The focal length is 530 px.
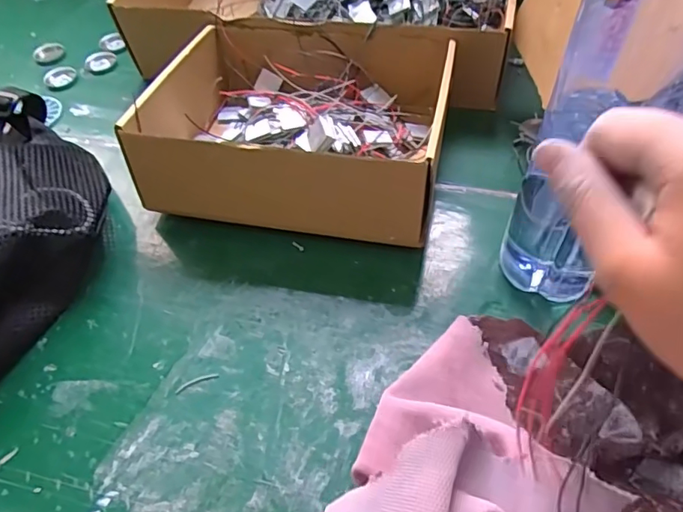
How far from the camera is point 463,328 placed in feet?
1.021

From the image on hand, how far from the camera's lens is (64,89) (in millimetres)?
535

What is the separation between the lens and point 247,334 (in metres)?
0.334

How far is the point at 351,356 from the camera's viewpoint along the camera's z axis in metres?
0.322

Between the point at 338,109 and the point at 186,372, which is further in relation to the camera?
the point at 338,109

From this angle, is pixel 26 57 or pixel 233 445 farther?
pixel 26 57

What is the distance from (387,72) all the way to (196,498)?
1.121 ft

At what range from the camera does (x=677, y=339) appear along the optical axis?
5.94 inches

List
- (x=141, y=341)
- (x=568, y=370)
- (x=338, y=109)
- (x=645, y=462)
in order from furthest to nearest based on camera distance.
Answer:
(x=338, y=109) > (x=141, y=341) > (x=568, y=370) > (x=645, y=462)

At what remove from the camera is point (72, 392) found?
12.51 inches

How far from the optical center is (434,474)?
0.189m

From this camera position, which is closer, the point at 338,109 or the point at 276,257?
the point at 276,257

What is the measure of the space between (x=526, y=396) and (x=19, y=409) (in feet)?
0.959

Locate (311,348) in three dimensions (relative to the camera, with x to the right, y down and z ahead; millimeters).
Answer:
(-19, 57, 327)

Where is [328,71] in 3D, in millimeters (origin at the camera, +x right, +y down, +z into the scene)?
(-11, -153, 439)

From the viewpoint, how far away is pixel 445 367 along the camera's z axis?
0.299 meters

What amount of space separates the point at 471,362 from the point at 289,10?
399mm

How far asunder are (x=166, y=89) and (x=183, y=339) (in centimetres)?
18.8

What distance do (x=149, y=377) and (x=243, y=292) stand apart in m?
0.078

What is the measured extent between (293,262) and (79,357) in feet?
0.481

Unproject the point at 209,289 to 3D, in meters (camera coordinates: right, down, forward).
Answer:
(-0.089, 0.022, 0.357)

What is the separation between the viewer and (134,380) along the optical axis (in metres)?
0.320

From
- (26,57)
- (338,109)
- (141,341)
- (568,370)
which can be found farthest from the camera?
(26,57)
